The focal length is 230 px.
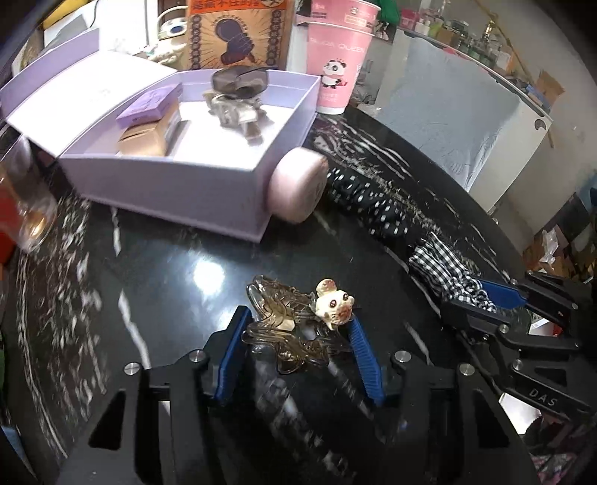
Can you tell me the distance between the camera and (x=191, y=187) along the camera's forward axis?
123mm

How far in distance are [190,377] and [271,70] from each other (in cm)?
31.9

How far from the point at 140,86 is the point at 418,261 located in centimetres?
36.8

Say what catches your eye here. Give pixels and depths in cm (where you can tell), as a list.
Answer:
- lilac open box [209, 194]: 12.5 cm
- pink round case [297, 187]: 12.5 cm
- glass jar [26, 209]

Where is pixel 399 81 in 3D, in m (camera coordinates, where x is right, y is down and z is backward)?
(0.356, -0.601, -0.579)

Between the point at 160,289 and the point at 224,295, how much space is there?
1.75 inches

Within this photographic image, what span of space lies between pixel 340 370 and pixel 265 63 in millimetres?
377

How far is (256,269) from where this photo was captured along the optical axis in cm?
14.3

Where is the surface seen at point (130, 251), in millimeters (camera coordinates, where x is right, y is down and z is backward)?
(-125, -1, -138)

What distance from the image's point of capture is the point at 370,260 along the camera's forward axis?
0.155 m

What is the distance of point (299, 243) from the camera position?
15.7 centimetres

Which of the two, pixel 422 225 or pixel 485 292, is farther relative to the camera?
pixel 422 225

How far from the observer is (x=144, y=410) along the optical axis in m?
0.049

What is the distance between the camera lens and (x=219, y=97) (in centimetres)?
20.1

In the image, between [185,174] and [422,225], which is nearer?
[185,174]

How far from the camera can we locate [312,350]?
3.80 inches

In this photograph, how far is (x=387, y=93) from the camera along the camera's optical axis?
1283 millimetres

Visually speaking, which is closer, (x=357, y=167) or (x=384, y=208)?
(x=384, y=208)
